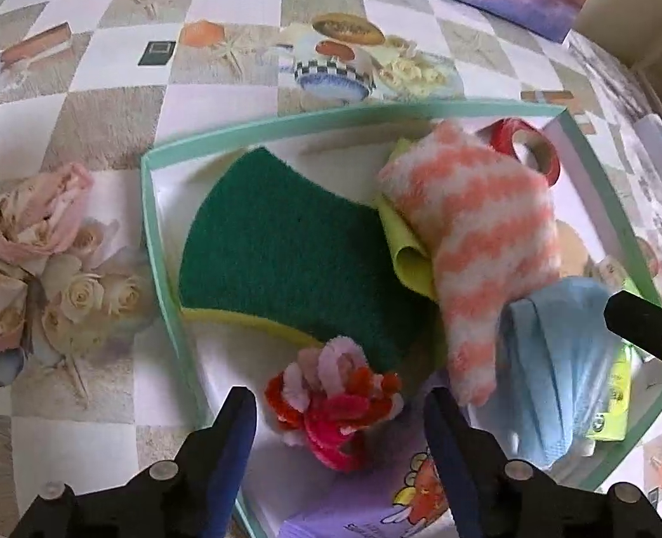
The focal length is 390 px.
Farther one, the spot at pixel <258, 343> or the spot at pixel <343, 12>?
The spot at pixel <343, 12>
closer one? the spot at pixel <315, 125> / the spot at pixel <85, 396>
The spot at pixel <85, 396>
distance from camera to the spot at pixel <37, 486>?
Roughly 12 centimetres
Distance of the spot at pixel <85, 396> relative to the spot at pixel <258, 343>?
Roughly 8 centimetres
